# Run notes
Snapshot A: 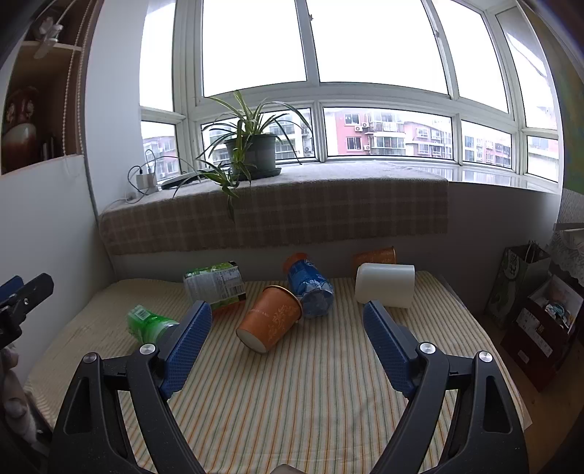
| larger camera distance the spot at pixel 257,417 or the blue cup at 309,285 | the blue cup at 309,285 |
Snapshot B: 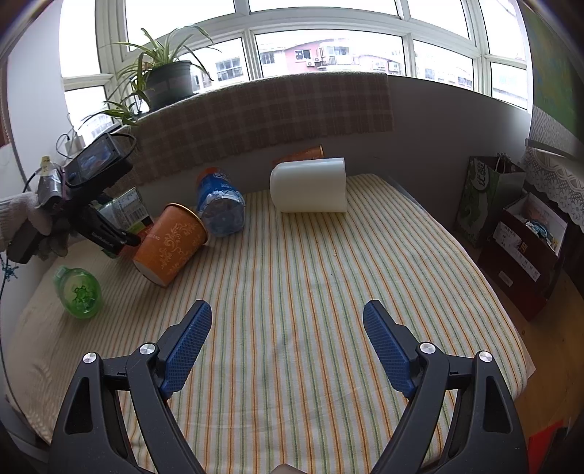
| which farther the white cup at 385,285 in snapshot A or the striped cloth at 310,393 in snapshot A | the white cup |
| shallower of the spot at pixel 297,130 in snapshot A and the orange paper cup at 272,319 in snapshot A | the orange paper cup at 272,319 in snapshot A |
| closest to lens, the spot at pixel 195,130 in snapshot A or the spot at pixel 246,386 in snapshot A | the spot at pixel 246,386 in snapshot A |
